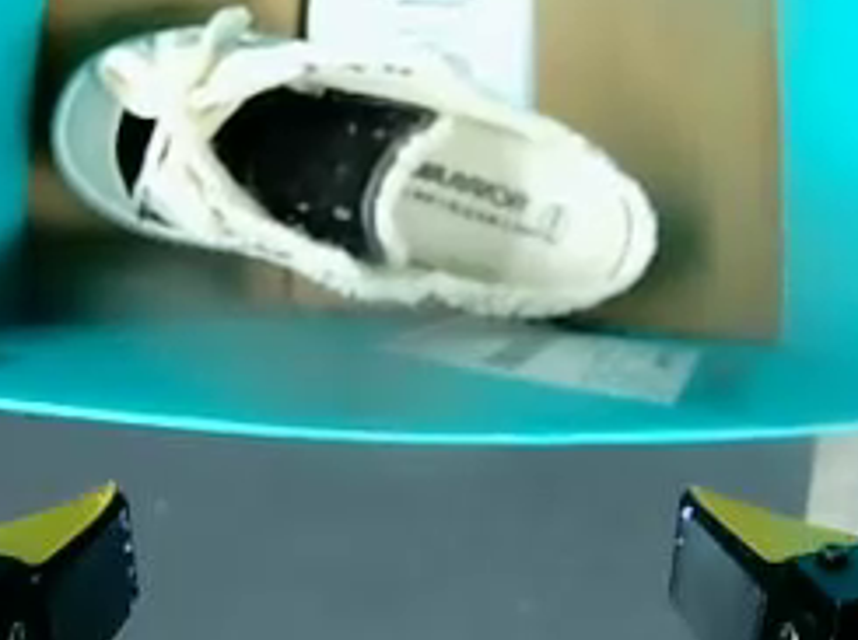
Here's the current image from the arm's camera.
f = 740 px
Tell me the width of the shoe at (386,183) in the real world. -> 82mm
